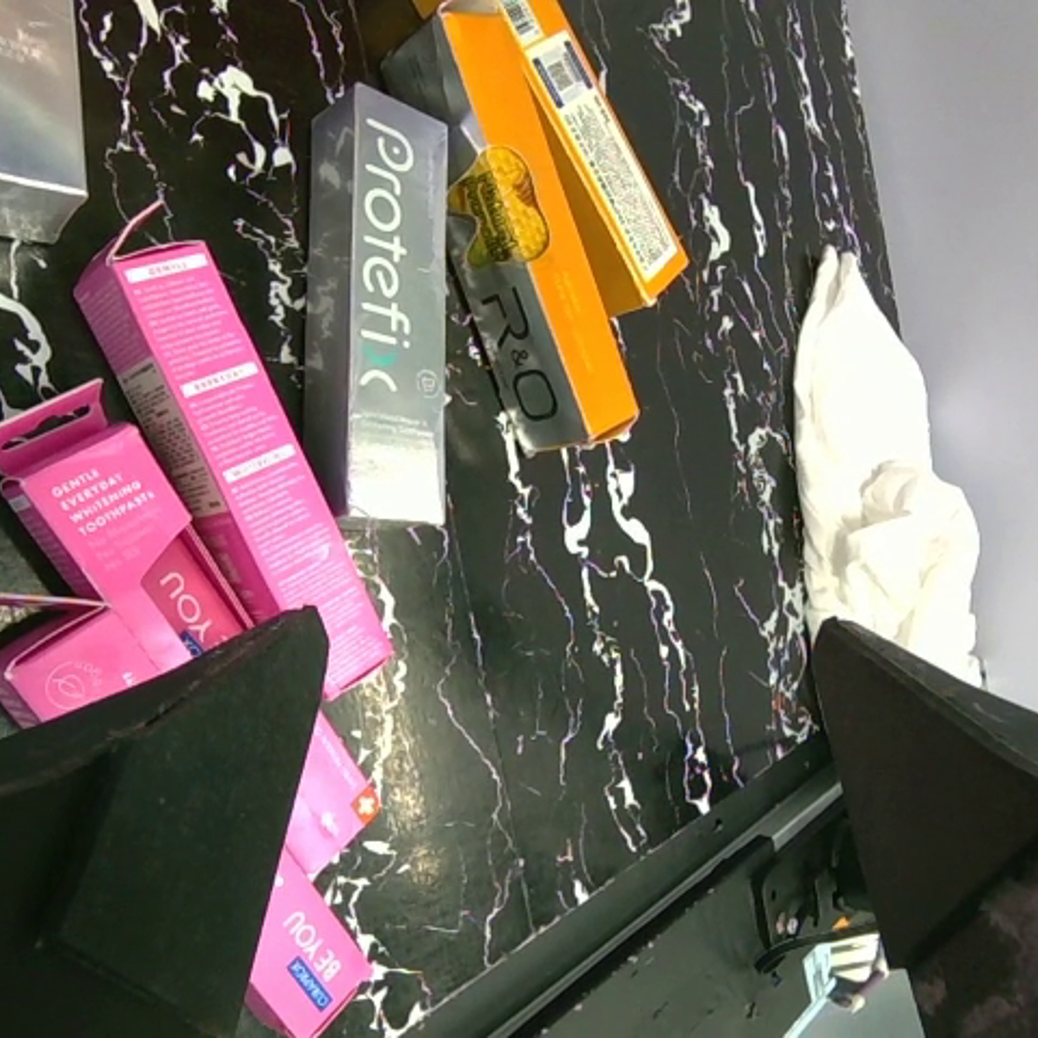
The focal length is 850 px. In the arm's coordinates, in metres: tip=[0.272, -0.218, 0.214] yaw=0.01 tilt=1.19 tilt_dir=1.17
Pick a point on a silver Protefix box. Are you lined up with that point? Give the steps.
Silver Protefix box: at (377, 303)
Going straight down, the gripper lands at: (163, 644)
Error right in the picture: about 0.053 m
Error up in the picture: about 0.129 m
Picture right, in the arm's axes = (cos(yaw), sin(yaw)) = (cos(0.01), sin(0.01)) = (1.000, 0.010)
Picture up, in the arm's axes = (-sin(yaw), cos(yaw)) = (-0.010, 1.000)
Move = error right * picture right + error up * picture up = 0.053 * (1.000, 0.010) + 0.129 * (-0.010, 1.000) = (0.052, 0.130) m
New position = tip + move = (0.272, -0.218) + (0.052, 0.130) = (0.324, -0.088) m
Distance to move = sqrt(0.052^2 + 0.130^2) = 0.140 m
Lined up (within 0.02 m)? 0.140 >= 0.02, so no
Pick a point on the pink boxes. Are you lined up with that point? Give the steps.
Pink boxes: at (217, 433)
Going straight down, the gripper lands at: (163, 644)
Error right in the picture: about -0.001 m
Error up in the picture: about 0.067 m
Picture right, in the arm's axes = (cos(yaw), sin(yaw)) = (cos(0.01), sin(0.01)) = (1.000, 0.010)
Picture up, in the arm's axes = (-sin(yaw), cos(yaw)) = (-0.010, 1.000)
Move = error right * picture right + error up * picture up = -0.001 * (1.000, 0.010) + 0.067 * (-0.010, 1.000) = (-0.002, 0.067) m
New position = tip + move = (0.272, -0.218) + (-0.002, 0.067) = (0.270, -0.151) m
Distance to move = sqrt((-0.002)^2 + 0.067^2) = 0.067 m
Lined up (within 0.02 m)? 0.067 >= 0.02, so no
